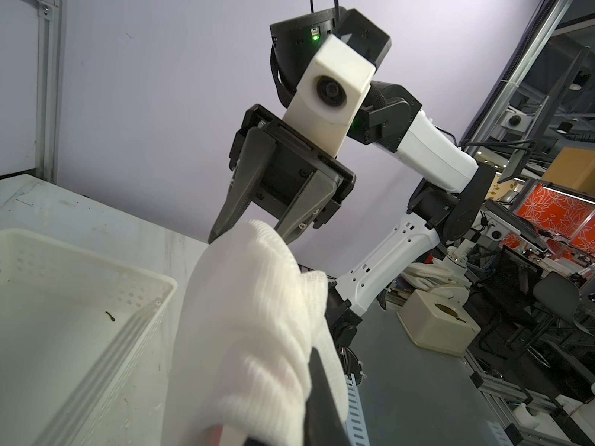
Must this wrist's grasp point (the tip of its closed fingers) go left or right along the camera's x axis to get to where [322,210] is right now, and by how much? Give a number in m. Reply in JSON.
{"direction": "right", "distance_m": 0.022}

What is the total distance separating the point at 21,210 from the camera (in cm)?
52.9

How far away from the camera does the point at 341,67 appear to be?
5.29 inches

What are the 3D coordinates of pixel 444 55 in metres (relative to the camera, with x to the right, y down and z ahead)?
(0.353, -0.377, 0.589)

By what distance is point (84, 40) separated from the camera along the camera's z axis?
573 millimetres

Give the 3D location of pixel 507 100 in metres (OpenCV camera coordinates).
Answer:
(0.527, -0.287, 0.616)

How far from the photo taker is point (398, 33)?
0.569m

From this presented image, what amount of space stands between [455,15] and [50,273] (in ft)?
3.045

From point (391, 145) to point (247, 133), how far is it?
195 mm

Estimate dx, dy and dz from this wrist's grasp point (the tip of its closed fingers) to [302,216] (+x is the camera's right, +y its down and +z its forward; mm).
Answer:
(2, -54, 82)

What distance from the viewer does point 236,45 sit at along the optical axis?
1.889ft

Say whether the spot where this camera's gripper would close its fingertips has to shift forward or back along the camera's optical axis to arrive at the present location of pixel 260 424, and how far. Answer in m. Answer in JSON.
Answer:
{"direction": "back", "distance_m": 0.037}

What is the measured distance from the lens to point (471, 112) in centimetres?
64.3

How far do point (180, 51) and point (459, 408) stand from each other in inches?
39.79

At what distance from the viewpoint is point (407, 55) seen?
1.929ft

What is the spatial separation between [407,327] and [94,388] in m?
0.726

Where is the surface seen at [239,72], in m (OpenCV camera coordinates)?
(-0.139, -0.337, 0.598)

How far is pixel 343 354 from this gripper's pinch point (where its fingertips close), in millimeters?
529

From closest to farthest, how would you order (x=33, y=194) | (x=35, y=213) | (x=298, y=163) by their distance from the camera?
(x=298, y=163) < (x=35, y=213) < (x=33, y=194)

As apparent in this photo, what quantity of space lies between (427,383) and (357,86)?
0.699 metres

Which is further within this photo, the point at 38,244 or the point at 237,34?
the point at 237,34

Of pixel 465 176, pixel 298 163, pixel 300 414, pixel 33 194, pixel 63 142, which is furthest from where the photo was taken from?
pixel 63 142

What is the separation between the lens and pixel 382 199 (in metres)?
0.736

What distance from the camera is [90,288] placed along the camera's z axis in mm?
418

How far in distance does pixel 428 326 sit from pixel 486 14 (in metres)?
0.731

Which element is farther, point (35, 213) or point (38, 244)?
point (35, 213)
